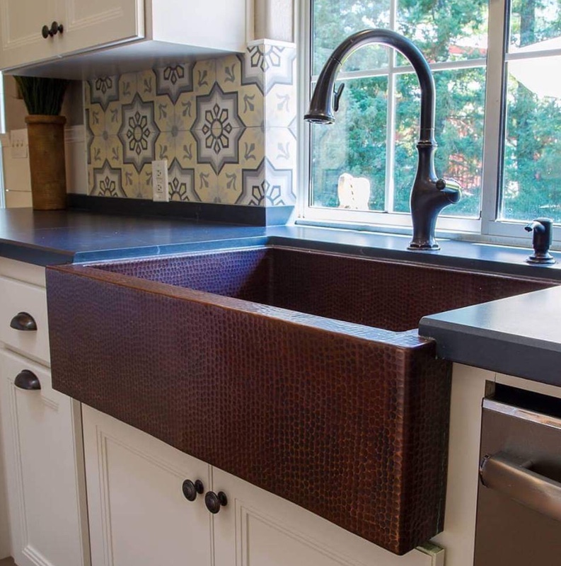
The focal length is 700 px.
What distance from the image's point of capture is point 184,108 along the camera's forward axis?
6.61ft

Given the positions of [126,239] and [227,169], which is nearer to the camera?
[126,239]

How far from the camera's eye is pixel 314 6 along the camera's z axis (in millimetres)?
1813

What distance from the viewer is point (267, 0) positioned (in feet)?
5.77

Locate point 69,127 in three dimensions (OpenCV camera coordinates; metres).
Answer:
(-0.77, -0.57, 2.56)

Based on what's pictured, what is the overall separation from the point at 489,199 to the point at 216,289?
1.94ft

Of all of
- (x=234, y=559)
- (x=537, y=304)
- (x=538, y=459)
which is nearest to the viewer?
(x=538, y=459)

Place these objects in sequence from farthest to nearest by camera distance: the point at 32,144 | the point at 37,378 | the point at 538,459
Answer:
the point at 32,144
the point at 37,378
the point at 538,459

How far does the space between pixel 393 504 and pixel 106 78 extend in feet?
6.55

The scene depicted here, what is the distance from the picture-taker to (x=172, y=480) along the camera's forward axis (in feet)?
3.53

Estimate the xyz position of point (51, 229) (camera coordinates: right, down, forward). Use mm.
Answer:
(-554, -129, 1702)

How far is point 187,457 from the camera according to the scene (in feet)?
3.39

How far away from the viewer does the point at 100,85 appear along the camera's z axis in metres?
2.36

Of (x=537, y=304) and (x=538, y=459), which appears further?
(x=537, y=304)

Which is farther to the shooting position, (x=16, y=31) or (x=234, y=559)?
(x=16, y=31)

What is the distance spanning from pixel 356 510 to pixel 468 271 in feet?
1.99

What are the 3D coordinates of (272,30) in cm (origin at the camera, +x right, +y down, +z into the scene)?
(-2, -63, 177)

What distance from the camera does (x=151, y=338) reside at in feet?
3.15

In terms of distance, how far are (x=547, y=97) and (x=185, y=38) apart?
0.83m

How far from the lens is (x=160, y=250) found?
4.47 feet

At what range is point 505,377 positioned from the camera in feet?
2.13

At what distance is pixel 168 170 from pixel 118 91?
0.37m

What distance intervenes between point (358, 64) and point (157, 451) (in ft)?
3.56
